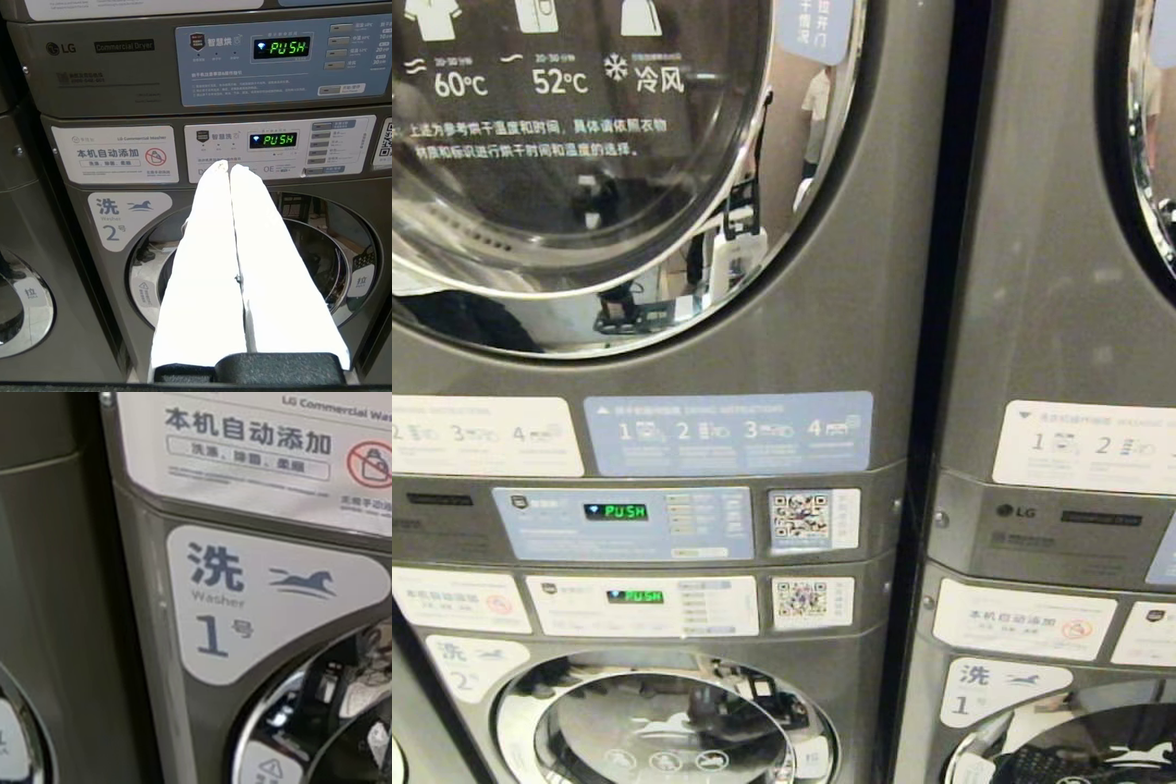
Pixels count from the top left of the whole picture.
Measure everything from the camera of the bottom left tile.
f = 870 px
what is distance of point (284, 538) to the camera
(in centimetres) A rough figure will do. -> 56 centimetres
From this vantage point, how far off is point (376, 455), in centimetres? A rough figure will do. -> 50 centimetres
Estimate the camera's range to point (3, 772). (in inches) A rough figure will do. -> 34 inches
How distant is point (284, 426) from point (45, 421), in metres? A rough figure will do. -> 0.18 metres
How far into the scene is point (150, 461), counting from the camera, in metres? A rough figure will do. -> 0.56 metres
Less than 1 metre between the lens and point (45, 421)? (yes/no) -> yes
